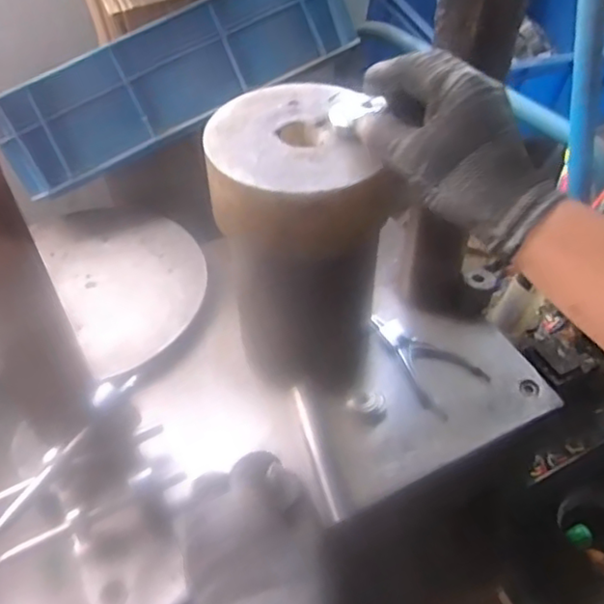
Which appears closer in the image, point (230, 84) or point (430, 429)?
point (430, 429)

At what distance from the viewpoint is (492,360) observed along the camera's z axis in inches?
24.77

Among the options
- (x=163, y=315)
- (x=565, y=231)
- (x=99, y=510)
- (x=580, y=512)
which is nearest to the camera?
(x=565, y=231)

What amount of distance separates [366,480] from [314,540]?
0.128 meters

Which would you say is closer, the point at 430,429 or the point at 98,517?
the point at 98,517

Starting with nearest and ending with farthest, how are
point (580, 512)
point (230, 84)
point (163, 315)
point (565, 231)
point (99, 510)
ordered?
point (565, 231), point (99, 510), point (163, 315), point (230, 84), point (580, 512)

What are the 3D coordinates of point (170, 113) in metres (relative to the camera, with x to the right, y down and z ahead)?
(-0.148, -0.212, 0.719)

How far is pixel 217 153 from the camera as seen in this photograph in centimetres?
46.6

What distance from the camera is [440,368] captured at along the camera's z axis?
62.3 centimetres

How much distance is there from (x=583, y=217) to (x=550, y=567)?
625 millimetres

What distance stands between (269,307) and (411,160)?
7.16 inches

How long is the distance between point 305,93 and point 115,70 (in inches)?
10.84

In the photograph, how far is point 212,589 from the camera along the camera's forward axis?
15.85 inches

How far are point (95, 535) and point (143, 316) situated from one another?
231mm

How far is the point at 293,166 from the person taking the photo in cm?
45.6

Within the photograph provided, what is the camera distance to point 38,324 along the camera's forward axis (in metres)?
0.465

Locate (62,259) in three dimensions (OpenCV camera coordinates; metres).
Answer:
(-0.267, -0.048, 0.712)

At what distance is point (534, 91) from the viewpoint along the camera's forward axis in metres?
0.833

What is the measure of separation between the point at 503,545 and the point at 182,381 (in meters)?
0.484

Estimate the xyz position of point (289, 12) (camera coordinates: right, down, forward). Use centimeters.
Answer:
(-1.4, -32.6, 72.0)

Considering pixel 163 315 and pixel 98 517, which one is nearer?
pixel 98 517

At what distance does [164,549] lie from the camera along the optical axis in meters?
0.501

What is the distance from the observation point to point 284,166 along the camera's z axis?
455 mm
